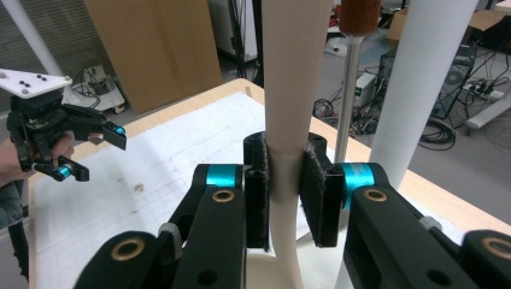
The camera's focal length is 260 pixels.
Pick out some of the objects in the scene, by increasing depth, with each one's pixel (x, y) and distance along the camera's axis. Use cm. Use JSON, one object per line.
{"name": "white cylindrical tube", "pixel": [433, 31], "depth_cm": 8.9}
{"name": "white cylindrical tube", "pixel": [23, 24], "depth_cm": 163.4}
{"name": "cardboard box", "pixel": [162, 52], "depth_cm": 183.3}
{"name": "cardboard box", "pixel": [483, 19], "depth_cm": 199.4}

